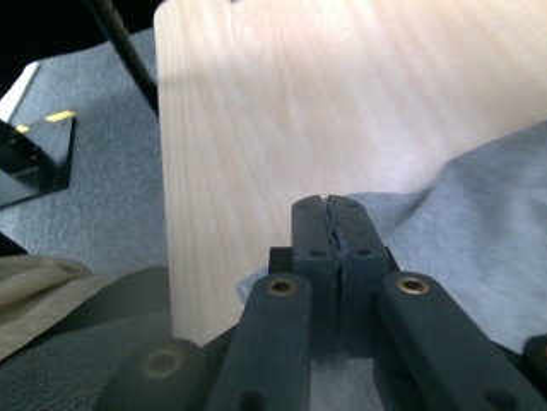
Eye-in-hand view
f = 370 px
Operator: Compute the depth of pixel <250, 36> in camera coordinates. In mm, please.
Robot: Approximately 252 millimeters
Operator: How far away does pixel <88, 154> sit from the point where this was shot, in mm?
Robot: Approximately 1212 millimeters
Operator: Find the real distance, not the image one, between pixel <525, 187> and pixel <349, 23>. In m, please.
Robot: Approximately 0.15 meters
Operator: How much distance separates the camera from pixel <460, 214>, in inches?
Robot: Approximately 6 inches
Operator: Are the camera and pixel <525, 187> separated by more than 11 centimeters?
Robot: Yep
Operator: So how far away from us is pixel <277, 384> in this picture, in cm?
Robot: Approximately 5 centimeters
